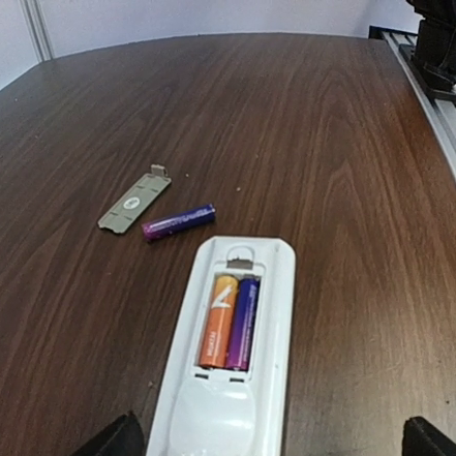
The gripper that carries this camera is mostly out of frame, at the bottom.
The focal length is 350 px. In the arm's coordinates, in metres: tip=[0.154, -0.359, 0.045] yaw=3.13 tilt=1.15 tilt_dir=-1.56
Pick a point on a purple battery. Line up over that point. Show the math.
Purple battery: at (243, 323)
Going straight down, the gripper lands at: (275, 450)
Error right in the picture ~ -0.013 m
Error up in the picture ~ 0.051 m
Picture right, in the arm's axes = (cos(yaw), sin(yaw)) = (cos(3.13), sin(3.13)) = (-1.000, 0.012)
Picture up, in the arm's axes = (-sin(yaw), cos(yaw)) = (-0.012, -1.000)
Move = error right * picture right + error up * picture up = -0.013 * (-1.000, 0.012) + 0.051 * (-0.012, -1.000) = (0.012, -0.051) m
New position = tip + move = (0.154, -0.359) + (0.012, -0.051) = (0.166, -0.410) m
Distance to move = sqrt(0.012**2 + (-0.051)**2) = 0.052 m
Lined up before the move (within 0.02 m)? 0.052 >= 0.02, so no
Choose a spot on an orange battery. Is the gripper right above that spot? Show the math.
Orange battery: at (218, 321)
Going straight down, the gripper lands at: (275, 450)
Error right in the picture ~ -0.024 m
Error up in the picture ~ 0.052 m
Picture right, in the arm's axes = (cos(yaw), sin(yaw)) = (cos(3.13), sin(3.13)) = (-1.000, 0.012)
Picture up, in the arm's axes = (-sin(yaw), cos(yaw)) = (-0.012, -1.000)
Move = error right * picture right + error up * picture up = -0.024 * (-1.000, 0.012) + 0.052 * (-0.012, -1.000) = (0.023, -0.052) m
New position = tip + move = (0.154, -0.359) + (0.023, -0.052) = (0.177, -0.411) m
Distance to move = sqrt(0.023**2 + (-0.052)**2) = 0.057 m
Lined up (within 0.02 m)? 0.057 >= 0.02, so no
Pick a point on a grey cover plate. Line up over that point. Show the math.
Grey cover plate: at (134, 201)
Going straight down, the gripper lands at: (275, 450)
Error right in the picture ~ -0.095 m
Error up in the picture ~ 0.152 m
Picture right, in the arm's axes = (cos(yaw), sin(yaw)) = (cos(3.13), sin(3.13)) = (-1.000, 0.012)
Picture up, in the arm's axes = (-sin(yaw), cos(yaw)) = (-0.012, -1.000)
Move = error right * picture right + error up * picture up = -0.095 * (-1.000, 0.012) + 0.152 * (-0.012, -1.000) = (0.093, -0.153) m
New position = tip + move = (0.154, -0.359) + (0.093, -0.153) = (0.247, -0.512) m
Distance to move = sqrt(0.093**2 + (-0.153)**2) = 0.179 m
Lined up before the move (within 0.02 m)? 0.179 >= 0.02, so no
